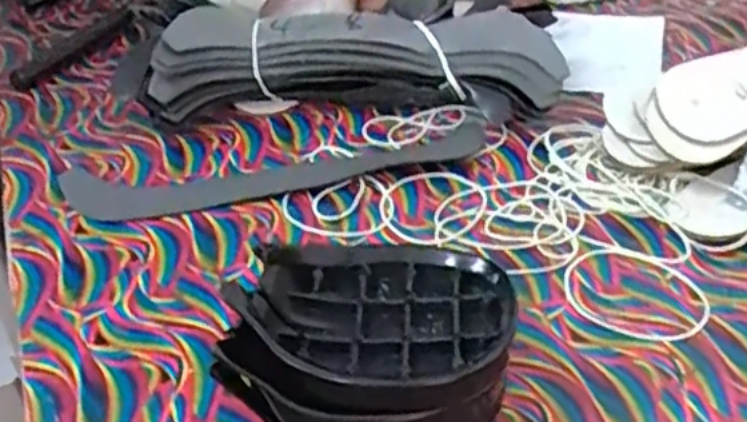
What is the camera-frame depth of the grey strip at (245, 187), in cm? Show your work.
Edge pixels: (63, 195), (482, 146)
Physical span across the line of sight ≈ 29.6 cm
Span in pixels = √((482 − 63)² + (195 − 146)²) = 422 px
Focal length ≈ 790 px
Depth = focal length × physical span / span in pixels = 790 × 29.6 / 422 = 55.4 cm
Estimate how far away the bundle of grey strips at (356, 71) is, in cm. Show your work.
Edge pixels: (150, 66), (558, 47)
Physical span across the line of sight ≈ 31.0 cm
Span in pixels = √((558 − 150)² + (66 − 47)²) = 408 px
Depth = focal length × physical span / span in pixels = 790 × 31.0 / 408 = 60.0 cm
